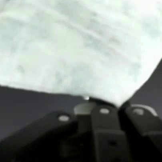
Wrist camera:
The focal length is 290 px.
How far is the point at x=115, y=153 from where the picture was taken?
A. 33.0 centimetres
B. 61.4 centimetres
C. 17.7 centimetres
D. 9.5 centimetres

D

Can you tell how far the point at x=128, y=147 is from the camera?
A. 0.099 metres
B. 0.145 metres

A

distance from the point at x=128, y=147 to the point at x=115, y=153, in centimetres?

0.6 centimetres

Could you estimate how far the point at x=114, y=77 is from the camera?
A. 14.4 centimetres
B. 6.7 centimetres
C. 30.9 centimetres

A

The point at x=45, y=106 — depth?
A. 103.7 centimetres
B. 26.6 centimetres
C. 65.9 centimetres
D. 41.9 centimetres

D

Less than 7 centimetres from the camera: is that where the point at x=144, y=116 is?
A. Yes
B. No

B

